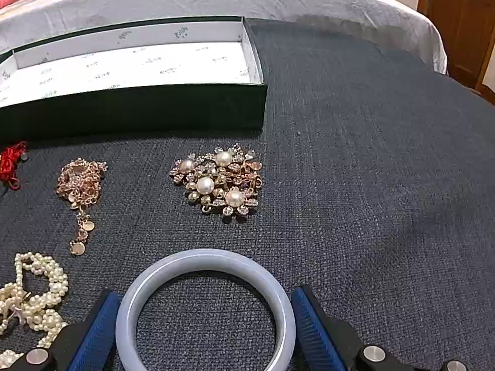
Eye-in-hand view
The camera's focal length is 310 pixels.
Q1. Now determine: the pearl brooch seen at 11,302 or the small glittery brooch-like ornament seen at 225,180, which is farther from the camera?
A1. the small glittery brooch-like ornament

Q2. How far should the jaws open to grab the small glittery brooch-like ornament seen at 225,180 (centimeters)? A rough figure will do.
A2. around 4 centimeters

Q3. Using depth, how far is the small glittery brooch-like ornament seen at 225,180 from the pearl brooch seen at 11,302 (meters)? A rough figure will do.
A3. around 0.12 meters

